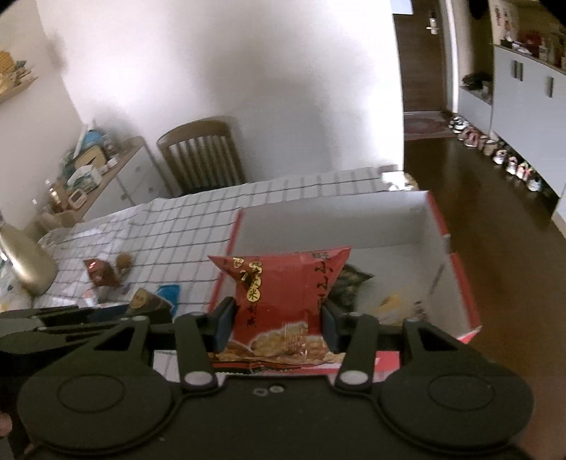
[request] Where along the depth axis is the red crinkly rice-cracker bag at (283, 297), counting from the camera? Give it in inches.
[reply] Approx. 4.9 in.
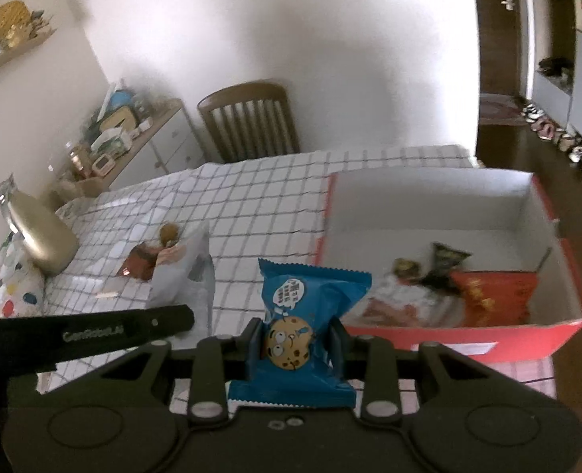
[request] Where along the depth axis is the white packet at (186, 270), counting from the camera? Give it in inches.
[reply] Approx. 7.1 in.
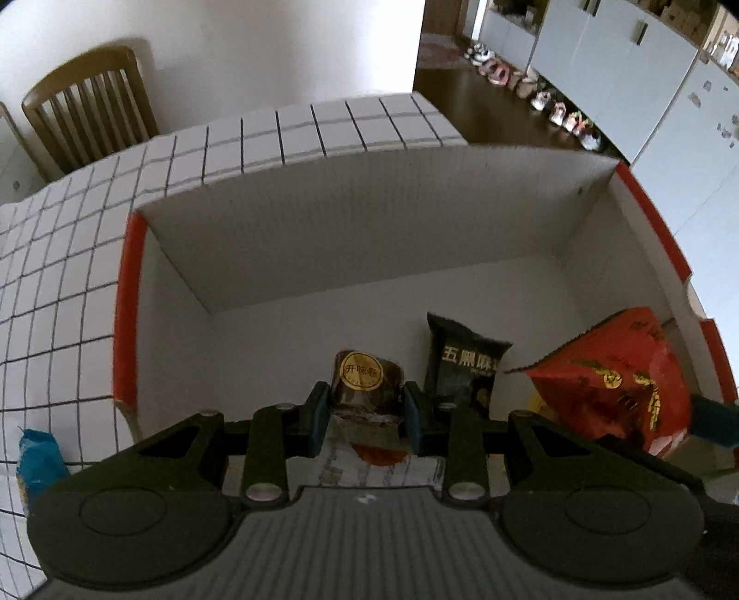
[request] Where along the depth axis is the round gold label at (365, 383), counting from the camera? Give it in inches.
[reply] Approx. 5.7 in.
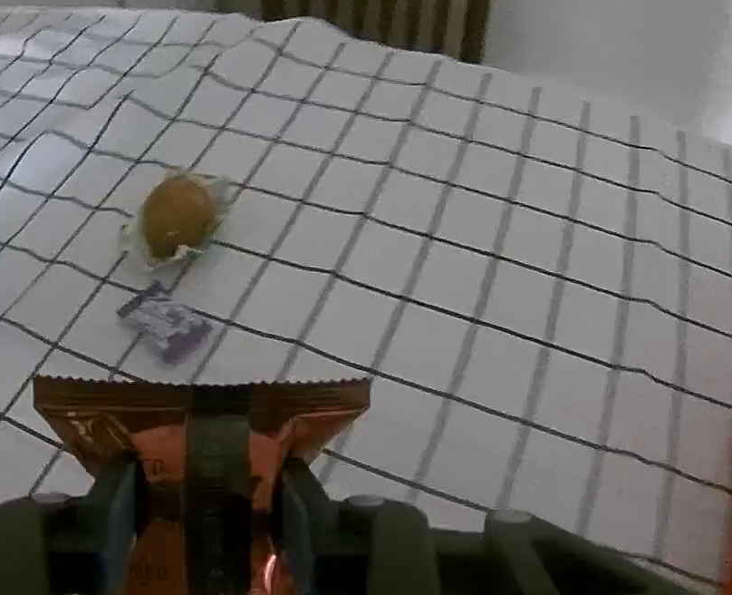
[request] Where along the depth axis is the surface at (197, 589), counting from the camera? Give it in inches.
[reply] Approx. 4.4 in.
